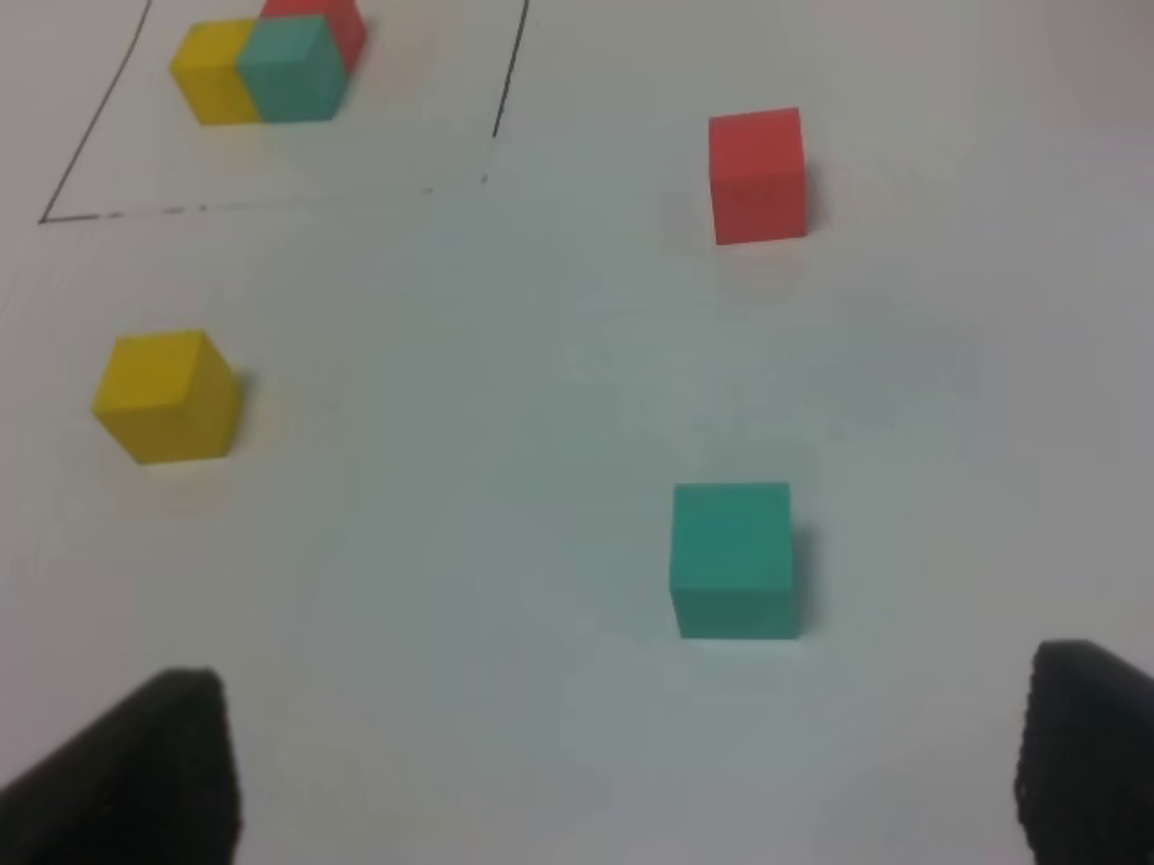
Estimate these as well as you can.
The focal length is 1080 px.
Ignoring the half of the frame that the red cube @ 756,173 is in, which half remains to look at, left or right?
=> left
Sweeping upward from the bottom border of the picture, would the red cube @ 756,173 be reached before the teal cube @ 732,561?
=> no
